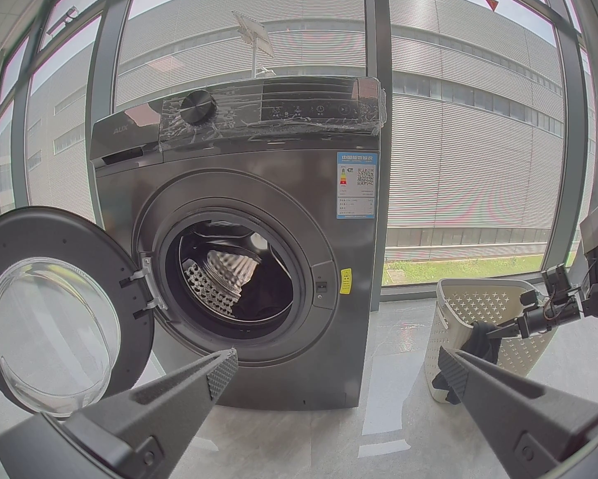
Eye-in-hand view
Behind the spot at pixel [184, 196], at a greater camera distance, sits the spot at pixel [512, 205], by 49.4 cm.
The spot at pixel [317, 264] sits 39.8 cm from the camera.
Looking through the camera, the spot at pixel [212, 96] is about 31.4 cm away.
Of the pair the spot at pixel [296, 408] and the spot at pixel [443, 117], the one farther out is the spot at pixel [443, 117].
